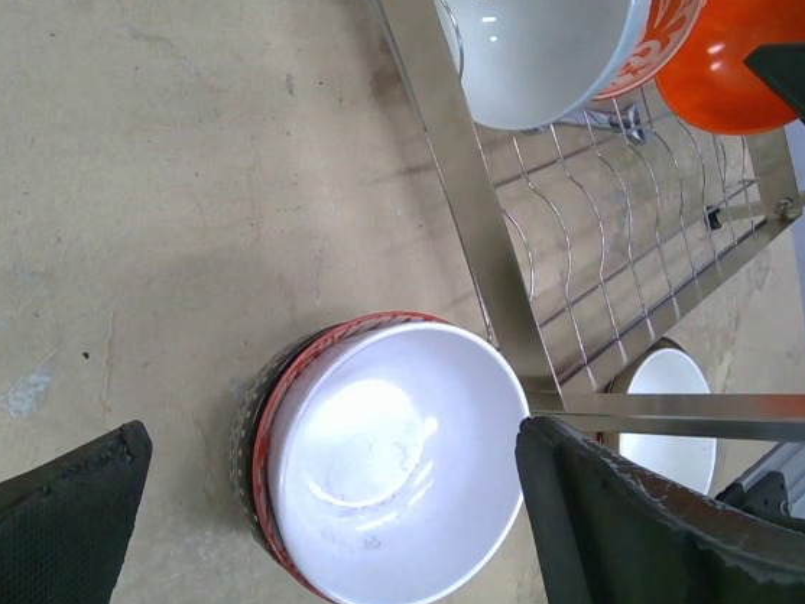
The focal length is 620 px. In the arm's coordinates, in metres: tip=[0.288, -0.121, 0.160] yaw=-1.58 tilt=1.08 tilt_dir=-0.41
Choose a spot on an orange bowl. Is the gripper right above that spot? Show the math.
Orange bowl: pixel (769, 7)
Where the gripper would land: (154, 415)
Error right in the image ≈ 0.310 m
Error up in the image ≈ 0.240 m
Image right, in the arm's axes = (cos(yaw), sin(yaw)) = (cos(-1.58), sin(-1.58)) = (-0.009, -1.000)
Image up, in the arm's axes = (-sin(yaw), cos(yaw)) = (1.000, -0.009)
Move = error right × image right + error up × image up = 0.310 × (-0.009, -1.000) + 0.240 × (1.000, -0.009) = (0.237, -0.312) m
Target = tip + move = (0.288, -0.121) + (0.237, -0.312) = (0.525, -0.433) m
Distance to move = √(0.237² + (-0.312)²) = 0.392 m
Lined up (within 0.02 m)? 0.392 ≥ 0.02, so no
